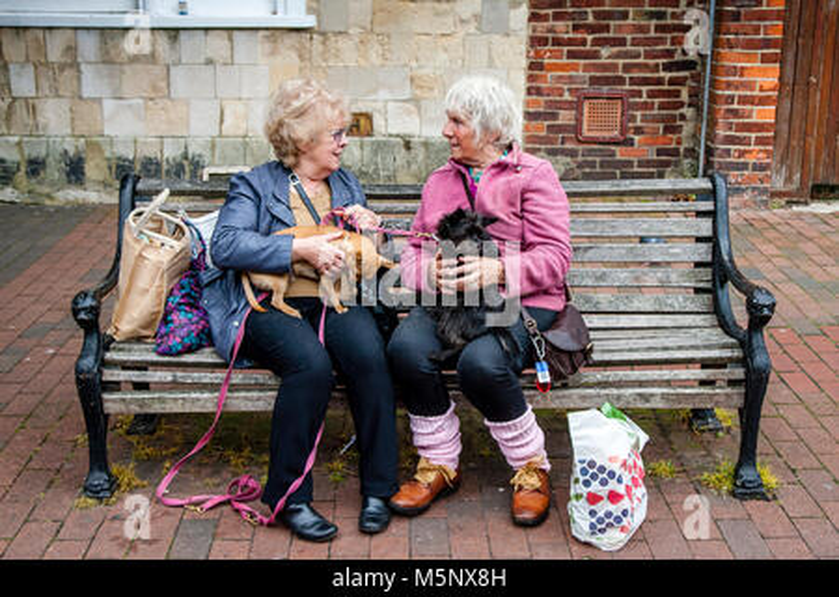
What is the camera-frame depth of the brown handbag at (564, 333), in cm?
353.7
